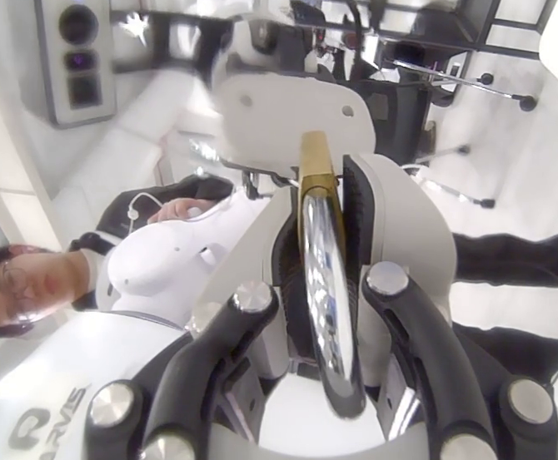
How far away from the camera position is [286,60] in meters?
0.172

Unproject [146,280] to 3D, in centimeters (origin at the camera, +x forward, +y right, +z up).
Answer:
(52.7, -16.4, -6.3)

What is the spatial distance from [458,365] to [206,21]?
0.244 meters

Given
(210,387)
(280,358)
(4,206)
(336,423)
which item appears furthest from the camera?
(4,206)

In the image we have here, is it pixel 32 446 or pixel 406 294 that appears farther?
pixel 32 446

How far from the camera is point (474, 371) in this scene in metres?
0.077

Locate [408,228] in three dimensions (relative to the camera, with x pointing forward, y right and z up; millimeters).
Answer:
(99, 33, 0)

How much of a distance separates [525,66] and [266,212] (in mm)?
1923

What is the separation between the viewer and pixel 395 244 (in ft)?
0.320

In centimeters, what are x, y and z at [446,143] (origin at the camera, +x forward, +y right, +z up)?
(239.1, 105.8, 54.1)

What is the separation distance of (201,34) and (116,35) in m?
0.054

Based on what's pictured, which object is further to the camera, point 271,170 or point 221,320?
point 271,170

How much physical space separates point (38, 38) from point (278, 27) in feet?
0.335

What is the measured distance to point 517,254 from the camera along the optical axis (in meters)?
1.060

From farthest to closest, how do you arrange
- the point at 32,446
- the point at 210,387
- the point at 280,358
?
the point at 32,446 → the point at 280,358 → the point at 210,387

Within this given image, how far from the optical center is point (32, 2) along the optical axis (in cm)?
16.5

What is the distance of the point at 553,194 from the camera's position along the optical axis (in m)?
1.311

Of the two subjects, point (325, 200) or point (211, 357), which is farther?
point (325, 200)

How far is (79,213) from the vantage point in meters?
4.026

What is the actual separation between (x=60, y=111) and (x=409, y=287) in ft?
0.601

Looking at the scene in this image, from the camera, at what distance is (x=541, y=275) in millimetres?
1054

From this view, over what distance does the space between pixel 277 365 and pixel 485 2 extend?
1.405 meters

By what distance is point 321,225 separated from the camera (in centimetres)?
9.5
